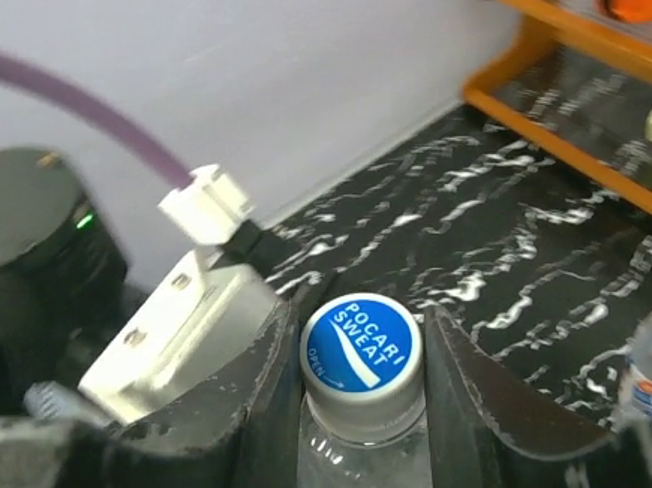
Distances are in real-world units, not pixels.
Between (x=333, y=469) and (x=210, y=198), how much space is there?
8.1 centimetres

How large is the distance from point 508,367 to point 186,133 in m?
0.44

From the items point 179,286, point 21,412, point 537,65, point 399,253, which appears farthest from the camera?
point 537,65

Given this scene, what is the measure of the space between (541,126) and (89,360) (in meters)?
0.64

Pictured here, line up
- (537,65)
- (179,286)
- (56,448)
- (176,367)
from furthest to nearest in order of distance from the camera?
(537,65)
(179,286)
(176,367)
(56,448)

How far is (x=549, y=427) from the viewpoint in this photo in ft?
0.24

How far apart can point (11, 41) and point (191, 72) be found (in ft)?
0.56

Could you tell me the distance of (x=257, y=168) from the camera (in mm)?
767

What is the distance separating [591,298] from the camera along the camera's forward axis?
56.8 centimetres

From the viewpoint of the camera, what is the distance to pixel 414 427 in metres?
0.14

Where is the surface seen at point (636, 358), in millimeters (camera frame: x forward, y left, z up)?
(380, -210, -78)

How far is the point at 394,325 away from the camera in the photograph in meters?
0.13

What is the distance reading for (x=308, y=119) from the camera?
761 millimetres

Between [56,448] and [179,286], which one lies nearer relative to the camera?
[56,448]

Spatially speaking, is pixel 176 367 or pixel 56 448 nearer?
pixel 56 448

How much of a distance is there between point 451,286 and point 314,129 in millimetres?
291

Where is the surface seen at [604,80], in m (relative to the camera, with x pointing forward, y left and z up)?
(0.743, -0.367, 0.216)

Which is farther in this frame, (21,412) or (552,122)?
(552,122)

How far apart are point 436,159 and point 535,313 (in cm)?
25.5

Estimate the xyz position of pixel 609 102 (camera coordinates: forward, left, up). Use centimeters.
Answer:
(71.7, -36.0, 18.0)

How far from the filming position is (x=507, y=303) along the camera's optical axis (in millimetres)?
592

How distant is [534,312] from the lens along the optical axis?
0.58m

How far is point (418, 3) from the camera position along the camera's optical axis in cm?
74.1
